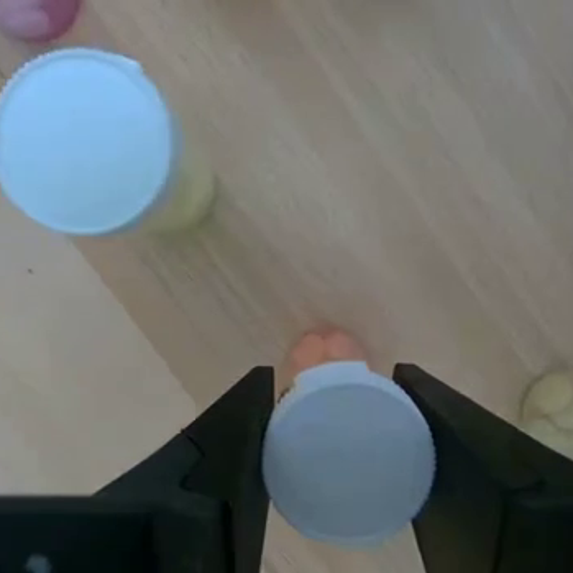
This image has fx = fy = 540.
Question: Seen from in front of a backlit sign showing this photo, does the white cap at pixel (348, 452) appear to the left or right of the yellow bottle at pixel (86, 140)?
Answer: right

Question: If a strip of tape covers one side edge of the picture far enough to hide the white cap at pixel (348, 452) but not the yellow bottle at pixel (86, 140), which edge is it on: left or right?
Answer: right

